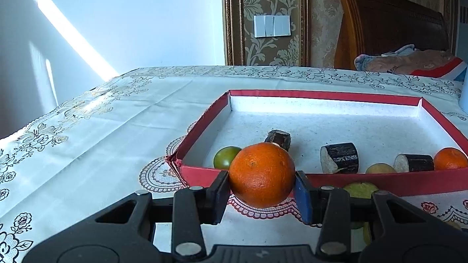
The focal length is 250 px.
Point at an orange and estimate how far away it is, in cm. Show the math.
Pixel: (263, 169)
Edges: (257, 143), (267, 207)
Size in pixels = √((267 − 257)² + (207 − 143)²) = 65 px
Physical size ≈ 4.0 cm
Depth = focal length × physical size ÷ size in pixels = 250 × 4.0 ÷ 65 = 15.4 cm
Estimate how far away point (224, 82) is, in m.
0.54
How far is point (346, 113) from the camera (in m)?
0.36
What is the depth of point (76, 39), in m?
0.67
